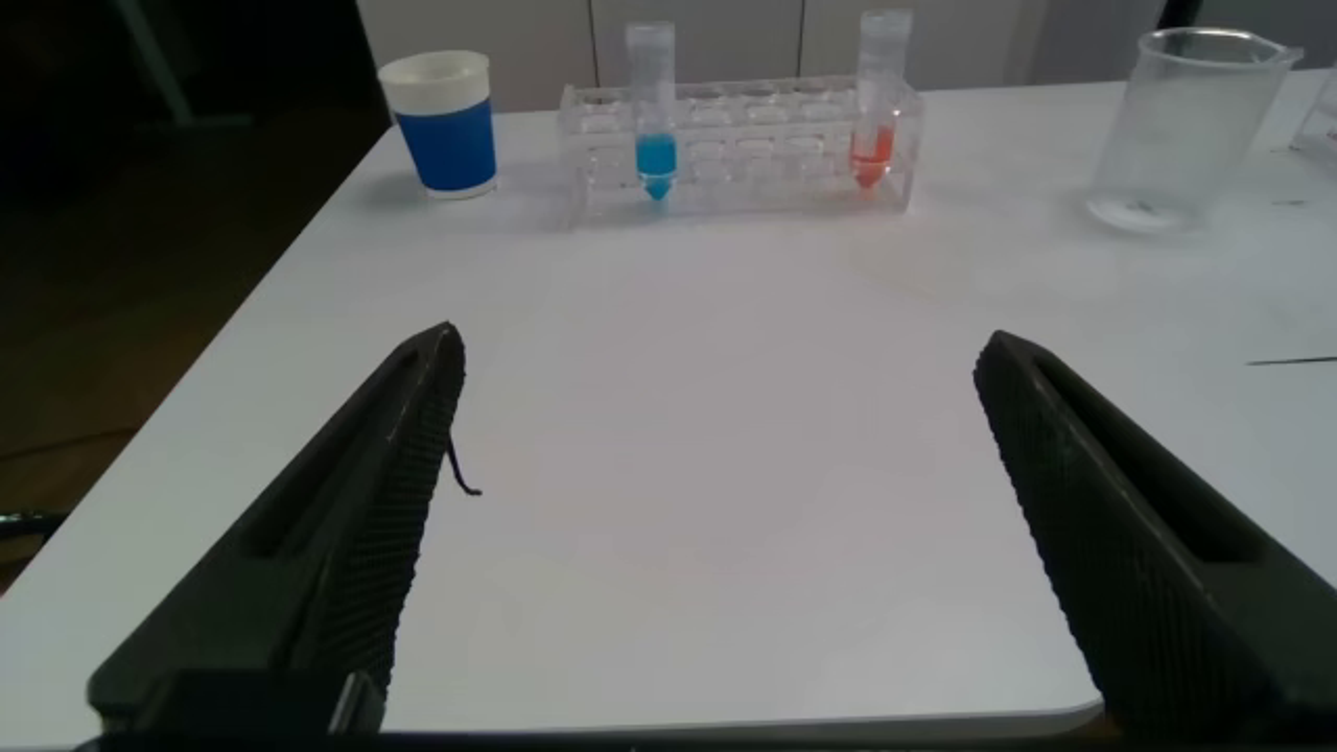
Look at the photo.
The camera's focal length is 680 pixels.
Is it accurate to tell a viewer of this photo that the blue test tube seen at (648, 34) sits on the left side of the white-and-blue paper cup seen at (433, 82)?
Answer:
No
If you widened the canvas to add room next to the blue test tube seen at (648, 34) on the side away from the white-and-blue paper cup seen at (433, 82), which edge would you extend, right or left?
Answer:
Right
